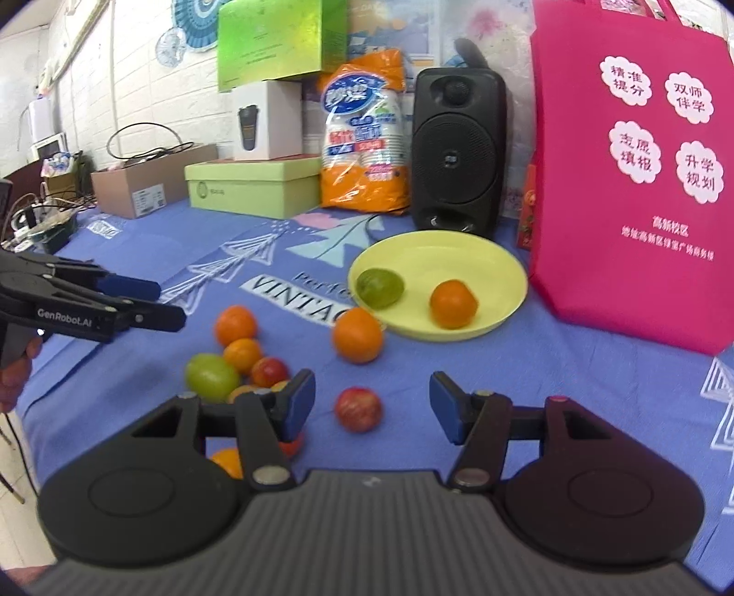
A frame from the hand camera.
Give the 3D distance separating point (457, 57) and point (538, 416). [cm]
53.6 cm.
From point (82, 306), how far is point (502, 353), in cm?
30.4 cm.
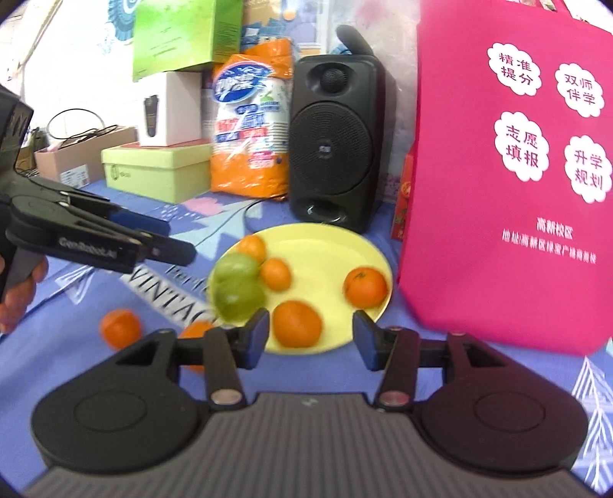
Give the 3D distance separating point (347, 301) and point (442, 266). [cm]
9.8 cm.
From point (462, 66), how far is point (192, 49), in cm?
41.9 cm.
